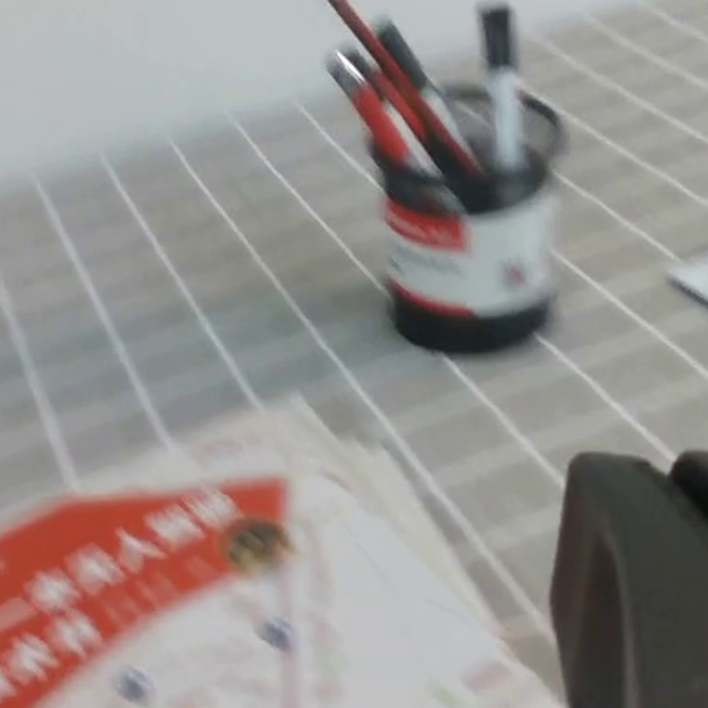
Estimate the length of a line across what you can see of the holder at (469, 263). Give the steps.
Physical size ~ 7.5 cm
Edge pixels: (390, 238), (553, 218)
Size in the image = sqrt((553 - 390)**2 + (238 - 218)**2) = 164 px
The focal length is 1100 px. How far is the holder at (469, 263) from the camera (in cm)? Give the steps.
Distance = focal length * physical size / size in the image = 1100 * 7.5 / 164 = 50.3 cm
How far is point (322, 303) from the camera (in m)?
0.580
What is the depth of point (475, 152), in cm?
50.9
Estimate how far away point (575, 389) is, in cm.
49.9
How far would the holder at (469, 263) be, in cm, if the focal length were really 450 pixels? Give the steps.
Distance = focal length * physical size / size in the image = 450 * 7.5 / 164 = 20.6 cm
